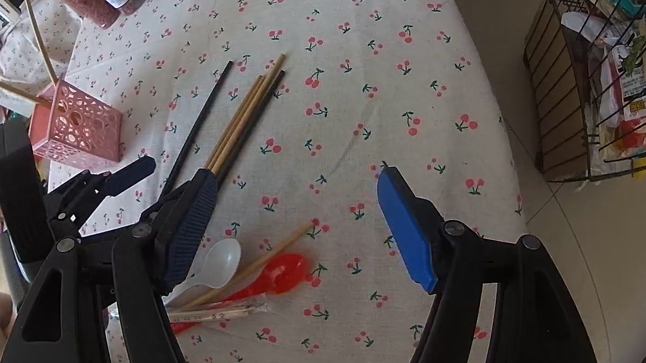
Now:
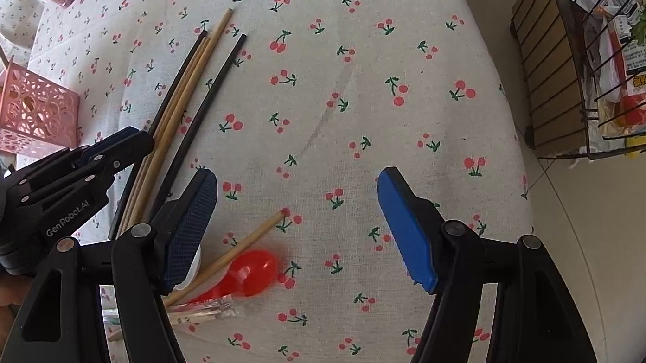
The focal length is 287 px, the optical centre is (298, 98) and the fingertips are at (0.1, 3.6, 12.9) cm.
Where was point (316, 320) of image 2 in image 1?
[337, 315]
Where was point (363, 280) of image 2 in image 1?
[378, 280]
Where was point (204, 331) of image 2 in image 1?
[233, 327]
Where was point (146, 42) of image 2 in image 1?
[190, 71]
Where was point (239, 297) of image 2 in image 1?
[271, 295]
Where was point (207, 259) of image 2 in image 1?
[245, 261]
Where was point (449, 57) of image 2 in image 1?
[456, 95]
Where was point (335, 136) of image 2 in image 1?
[359, 160]
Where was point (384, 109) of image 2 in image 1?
[400, 138]
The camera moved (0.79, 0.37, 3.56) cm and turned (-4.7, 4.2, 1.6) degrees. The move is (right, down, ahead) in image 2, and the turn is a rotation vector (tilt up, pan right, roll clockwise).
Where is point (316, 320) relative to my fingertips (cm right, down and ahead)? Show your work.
Match in image 1: (337, 315)
Lens distortion: large, but it has little effect on this depth
With the camera's turn undone = (337, 315) rotated by (4.7, -4.2, -1.6) degrees = (320, 278)
Parallax in y = 278 − 320 = -42 px
Pixels from centre = 278 − 98 = 180 px
Depth = (focal length × move down − pixels from centre × move ahead) / parallax = (287 × 0.37 − 180 × 3.56) / (-42) = (106.19 − 640.8) / (-42) = -534.61 / (-42) = 12.7 cm
Right of the camera ≈ 1.0 cm
Down from the camera ≈ 12.7 cm
From the fingertips = (right, down, depth) − fingertips = (1.0, 12.7, 12.7) − (0.1, 3.6, 12.9) = (0.9, 9.1, -0.2) cm
Would the fingertips close on that exact spot? no
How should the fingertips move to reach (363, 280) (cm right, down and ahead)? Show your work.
Match in image 1: (378, 280)
Lens distortion: too large to triangulate
Depth ≈ 13.5 cm
Right of the camera ≈ 3.6 cm
Down from the camera ≈ 10.2 cm
From the fingertips = (right, down, depth) − fingertips = (3.6, 10.2, 13.5) − (0.1, 3.6, 12.9) = (3.5, 6.6, 0.6) cm
Would the fingertips close on that exact spot? no
